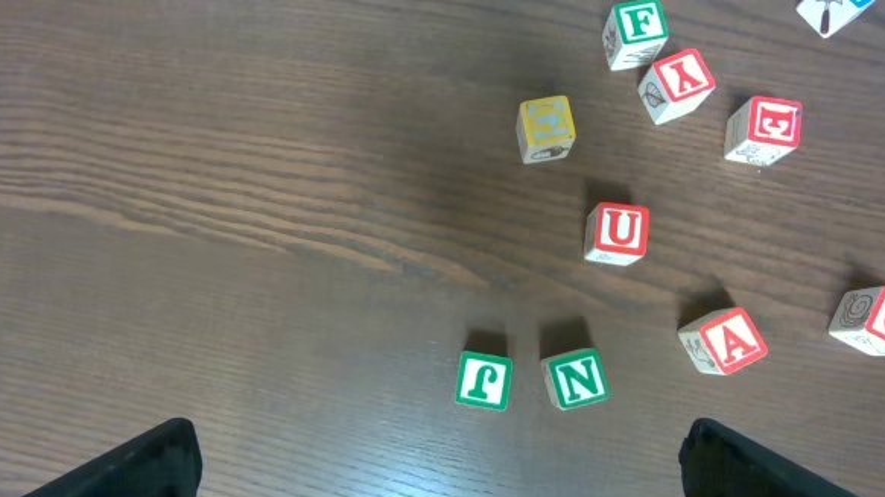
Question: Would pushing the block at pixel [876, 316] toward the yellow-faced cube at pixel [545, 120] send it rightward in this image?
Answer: No.

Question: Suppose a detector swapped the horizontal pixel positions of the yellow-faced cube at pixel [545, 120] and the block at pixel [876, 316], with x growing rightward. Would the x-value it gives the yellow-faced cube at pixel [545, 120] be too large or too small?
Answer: Too large.

